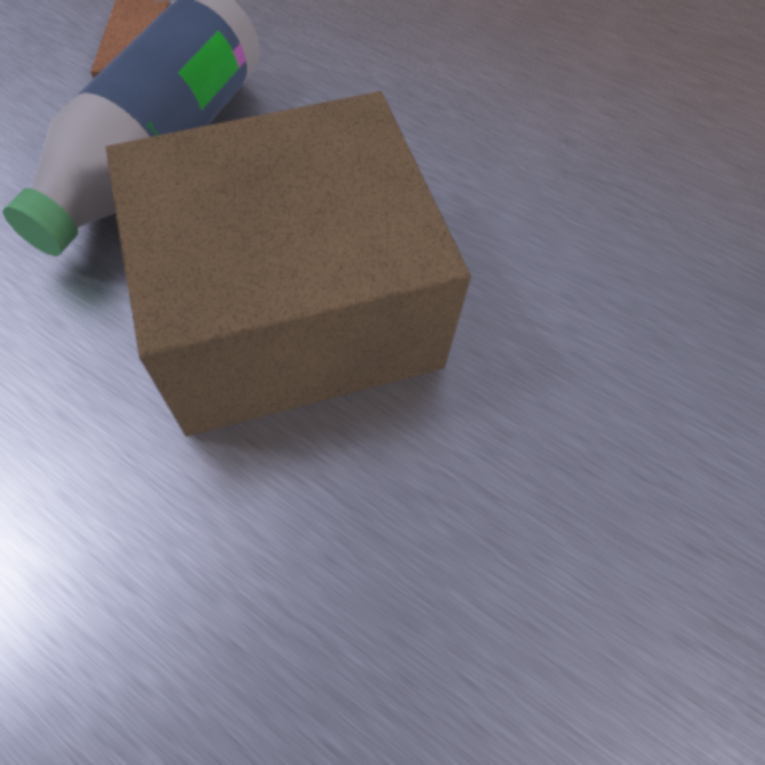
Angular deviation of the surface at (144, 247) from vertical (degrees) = 90
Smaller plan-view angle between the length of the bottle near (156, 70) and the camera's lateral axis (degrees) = 65
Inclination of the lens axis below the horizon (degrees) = 62
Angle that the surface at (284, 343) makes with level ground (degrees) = 90
